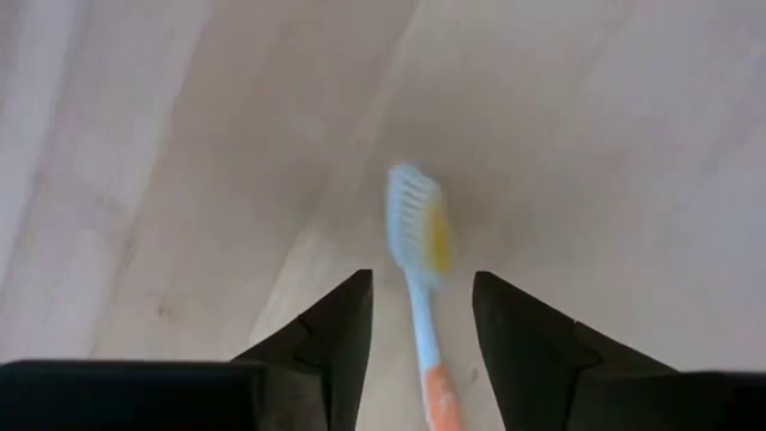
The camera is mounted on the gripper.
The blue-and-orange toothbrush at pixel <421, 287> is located 0.5 inches from the end effector's fingertips.
